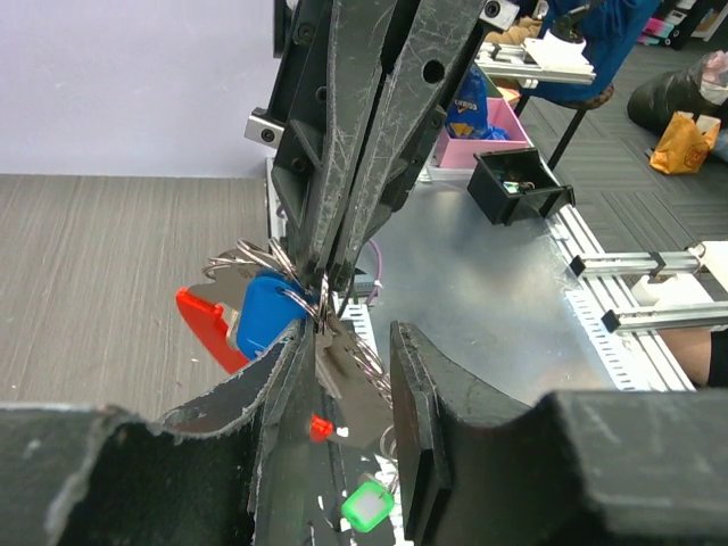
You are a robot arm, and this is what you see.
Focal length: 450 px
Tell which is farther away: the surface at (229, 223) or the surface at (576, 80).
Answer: The surface at (576, 80)
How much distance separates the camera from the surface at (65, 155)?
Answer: 28.3 in
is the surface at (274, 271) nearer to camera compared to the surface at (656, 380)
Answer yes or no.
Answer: Yes
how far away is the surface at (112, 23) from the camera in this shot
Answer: 23.5 in
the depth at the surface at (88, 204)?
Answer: 27.0 in
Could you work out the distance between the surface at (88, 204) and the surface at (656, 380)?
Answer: 35.3 in
